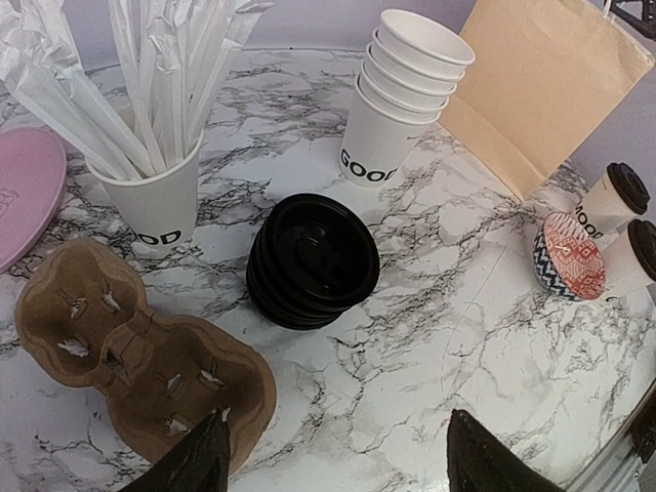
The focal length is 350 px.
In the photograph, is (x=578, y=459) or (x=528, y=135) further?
(x=528, y=135)

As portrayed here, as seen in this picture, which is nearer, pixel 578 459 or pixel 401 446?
pixel 401 446

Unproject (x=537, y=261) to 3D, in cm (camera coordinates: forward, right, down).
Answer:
(35.0, 23.2, 1.0)

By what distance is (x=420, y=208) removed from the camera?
1.258 feet

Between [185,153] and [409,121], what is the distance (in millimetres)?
186

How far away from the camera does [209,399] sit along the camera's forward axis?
237mm

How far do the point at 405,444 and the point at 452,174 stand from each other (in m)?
0.329

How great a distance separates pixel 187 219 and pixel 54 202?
0.142 m

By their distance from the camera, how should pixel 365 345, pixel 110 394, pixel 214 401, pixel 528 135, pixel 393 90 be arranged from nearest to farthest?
pixel 110 394 → pixel 214 401 → pixel 393 90 → pixel 365 345 → pixel 528 135

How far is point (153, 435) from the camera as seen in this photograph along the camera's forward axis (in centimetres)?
18.4

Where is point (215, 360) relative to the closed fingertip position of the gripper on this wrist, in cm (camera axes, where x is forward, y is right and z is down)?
(13.0, -8.4, 2.1)

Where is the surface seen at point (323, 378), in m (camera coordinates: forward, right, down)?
(0.268, -0.009, 0.102)

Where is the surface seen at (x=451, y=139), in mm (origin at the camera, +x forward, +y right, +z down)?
(468, 170, -165)

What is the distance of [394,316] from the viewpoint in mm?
311

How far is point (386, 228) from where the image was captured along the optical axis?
1.173 ft

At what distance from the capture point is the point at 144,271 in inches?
10.75

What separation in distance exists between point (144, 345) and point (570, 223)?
0.476m

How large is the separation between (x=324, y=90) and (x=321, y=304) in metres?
0.352

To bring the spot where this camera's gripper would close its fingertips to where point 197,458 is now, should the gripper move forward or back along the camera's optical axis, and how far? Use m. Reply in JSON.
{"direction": "back", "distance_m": 0.023}

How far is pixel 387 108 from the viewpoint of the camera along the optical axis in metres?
0.275

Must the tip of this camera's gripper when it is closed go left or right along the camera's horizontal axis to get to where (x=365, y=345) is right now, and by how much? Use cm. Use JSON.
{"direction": "right", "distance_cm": 2.5}

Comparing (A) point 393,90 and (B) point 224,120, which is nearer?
(A) point 393,90

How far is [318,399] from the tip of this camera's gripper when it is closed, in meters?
0.179

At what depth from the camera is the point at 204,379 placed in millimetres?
241

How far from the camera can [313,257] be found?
25.0 cm

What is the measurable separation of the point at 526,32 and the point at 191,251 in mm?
437

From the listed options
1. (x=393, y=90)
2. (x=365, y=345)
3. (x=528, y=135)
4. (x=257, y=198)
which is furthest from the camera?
(x=528, y=135)
